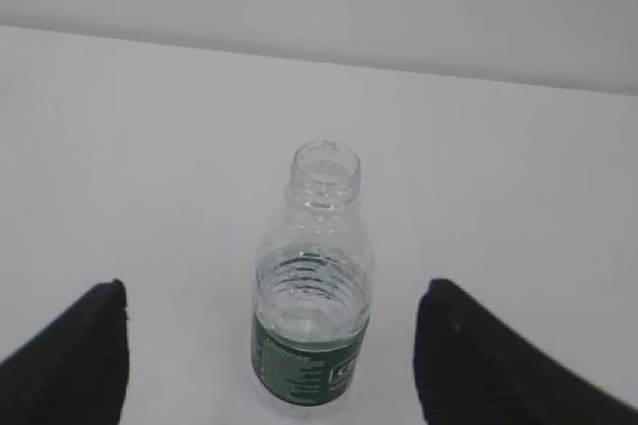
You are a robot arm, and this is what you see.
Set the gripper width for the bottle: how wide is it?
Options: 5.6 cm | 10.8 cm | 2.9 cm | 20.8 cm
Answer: 5.6 cm
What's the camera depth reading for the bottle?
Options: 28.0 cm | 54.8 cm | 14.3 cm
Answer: 28.0 cm
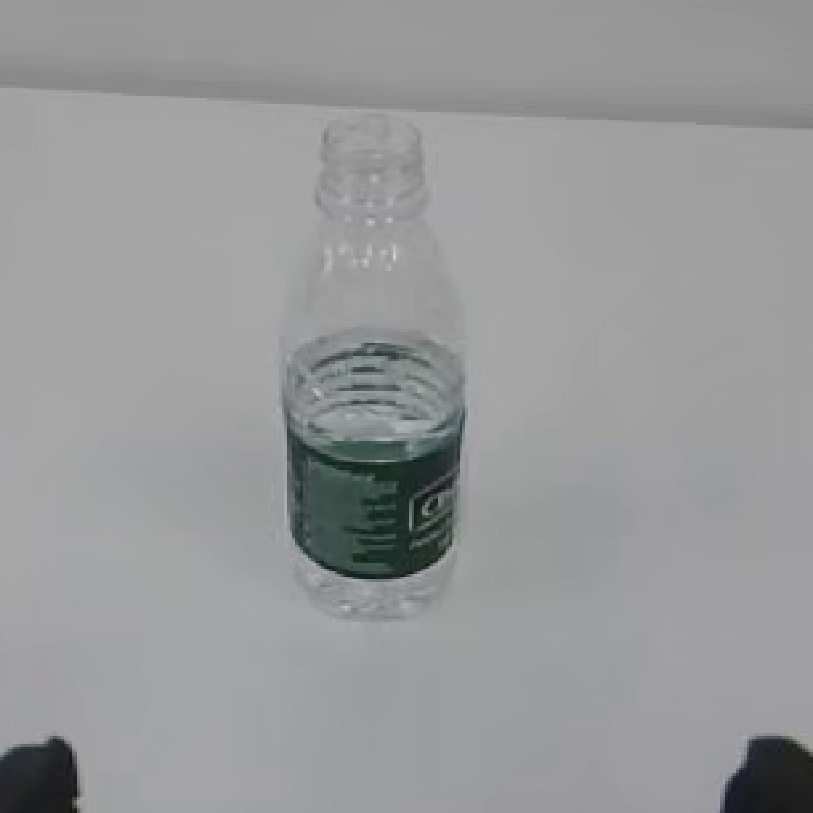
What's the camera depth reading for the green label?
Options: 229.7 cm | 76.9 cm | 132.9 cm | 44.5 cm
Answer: 44.5 cm
